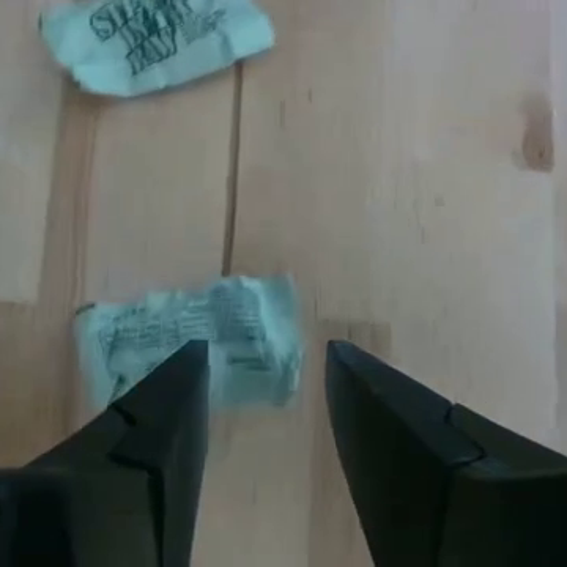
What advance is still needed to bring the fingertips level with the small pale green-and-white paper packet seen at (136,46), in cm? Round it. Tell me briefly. About 4 centimeters.
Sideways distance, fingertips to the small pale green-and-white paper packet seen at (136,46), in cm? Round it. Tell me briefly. About 3 centimeters to the left.
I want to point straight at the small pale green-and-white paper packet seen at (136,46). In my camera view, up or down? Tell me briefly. Needs to go up.
